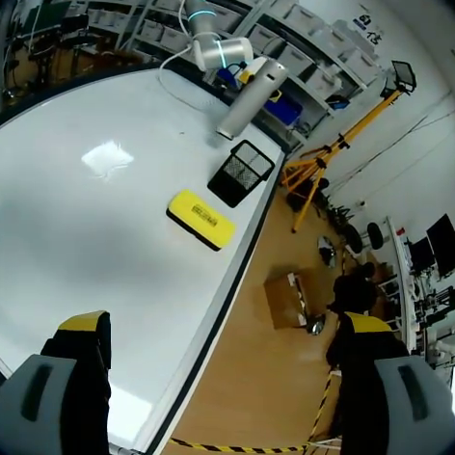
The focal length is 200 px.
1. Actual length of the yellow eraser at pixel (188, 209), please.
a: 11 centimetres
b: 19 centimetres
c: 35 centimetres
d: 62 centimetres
a: 11 centimetres
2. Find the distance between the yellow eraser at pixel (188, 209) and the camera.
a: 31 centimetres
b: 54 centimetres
a: 31 centimetres
